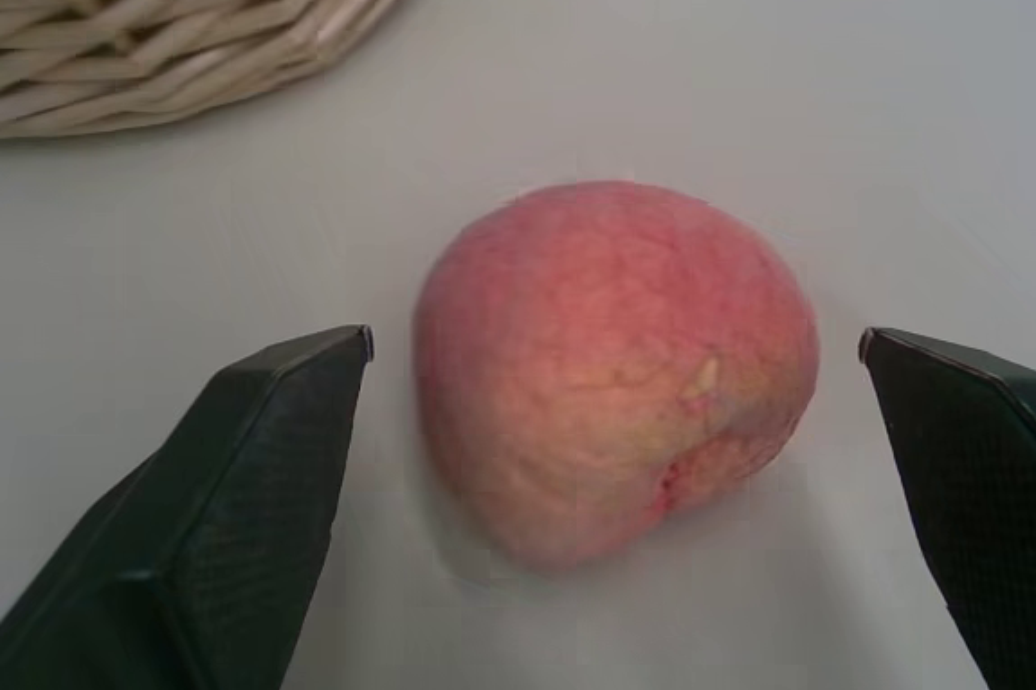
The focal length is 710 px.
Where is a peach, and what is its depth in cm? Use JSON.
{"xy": [615, 339], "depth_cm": 9.0}
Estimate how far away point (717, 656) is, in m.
0.114
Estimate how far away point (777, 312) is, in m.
0.103
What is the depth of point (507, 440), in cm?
9.1
